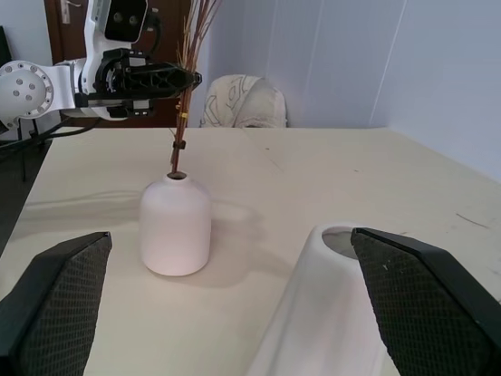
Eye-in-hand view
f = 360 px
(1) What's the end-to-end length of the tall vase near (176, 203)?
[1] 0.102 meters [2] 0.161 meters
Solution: [1]
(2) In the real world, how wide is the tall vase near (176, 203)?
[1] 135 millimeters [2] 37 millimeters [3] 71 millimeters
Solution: [3]
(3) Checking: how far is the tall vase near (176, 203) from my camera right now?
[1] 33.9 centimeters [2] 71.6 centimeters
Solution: [1]
